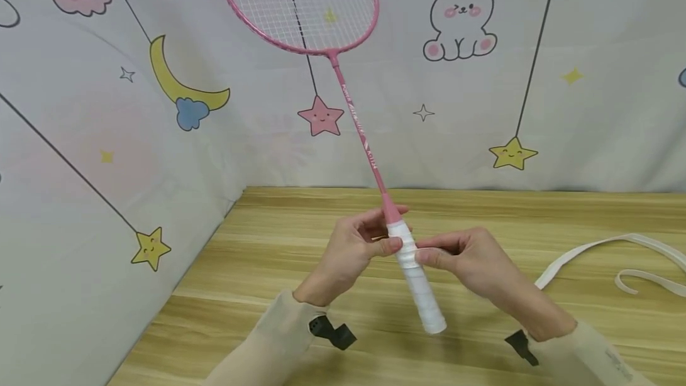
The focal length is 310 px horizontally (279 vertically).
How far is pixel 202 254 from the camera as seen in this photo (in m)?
0.67

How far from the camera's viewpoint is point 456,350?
0.44 meters

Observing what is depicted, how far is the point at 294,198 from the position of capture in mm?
789

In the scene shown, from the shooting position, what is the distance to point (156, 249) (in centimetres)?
56.6

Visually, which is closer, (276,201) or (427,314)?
(427,314)

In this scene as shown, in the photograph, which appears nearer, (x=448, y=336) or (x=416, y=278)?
(x=416, y=278)

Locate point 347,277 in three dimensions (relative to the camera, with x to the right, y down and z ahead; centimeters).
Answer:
(0.5, 11.3, 36.7)

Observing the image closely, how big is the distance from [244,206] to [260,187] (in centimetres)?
7.1

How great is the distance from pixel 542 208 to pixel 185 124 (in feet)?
2.48

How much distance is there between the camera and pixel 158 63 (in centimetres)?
59.3

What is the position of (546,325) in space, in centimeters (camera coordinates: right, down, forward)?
(20.6, 14.9, 30.6)

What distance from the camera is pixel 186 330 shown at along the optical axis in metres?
0.53

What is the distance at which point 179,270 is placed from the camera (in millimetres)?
616

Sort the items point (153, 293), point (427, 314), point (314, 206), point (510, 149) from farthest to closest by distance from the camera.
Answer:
point (314, 206) → point (510, 149) → point (153, 293) → point (427, 314)

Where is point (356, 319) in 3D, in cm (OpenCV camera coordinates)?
(2.1, 23.1, 50.1)

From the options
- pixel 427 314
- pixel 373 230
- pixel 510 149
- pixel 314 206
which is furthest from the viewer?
pixel 314 206

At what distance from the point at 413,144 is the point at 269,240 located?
0.39 m

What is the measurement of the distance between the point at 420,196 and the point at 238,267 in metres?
0.43

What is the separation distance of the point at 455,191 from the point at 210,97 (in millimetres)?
592

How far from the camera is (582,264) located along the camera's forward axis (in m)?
0.50

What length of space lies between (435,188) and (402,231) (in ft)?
1.28

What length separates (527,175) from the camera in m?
0.66

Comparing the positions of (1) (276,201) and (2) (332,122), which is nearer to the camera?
(2) (332,122)
